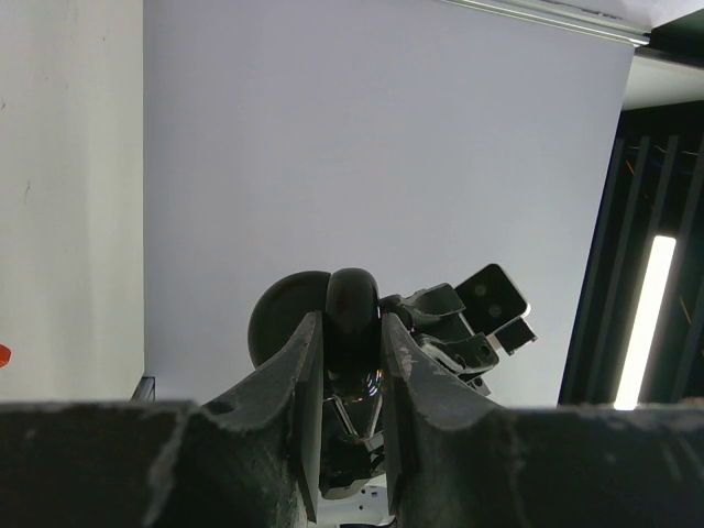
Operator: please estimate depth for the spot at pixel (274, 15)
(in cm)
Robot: 70
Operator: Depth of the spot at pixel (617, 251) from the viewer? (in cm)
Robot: 241
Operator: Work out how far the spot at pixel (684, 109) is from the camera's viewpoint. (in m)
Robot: 2.05
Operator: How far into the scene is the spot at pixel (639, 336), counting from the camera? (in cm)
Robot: 217
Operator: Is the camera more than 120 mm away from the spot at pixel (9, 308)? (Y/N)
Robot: Y.
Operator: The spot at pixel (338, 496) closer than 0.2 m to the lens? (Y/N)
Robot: N.
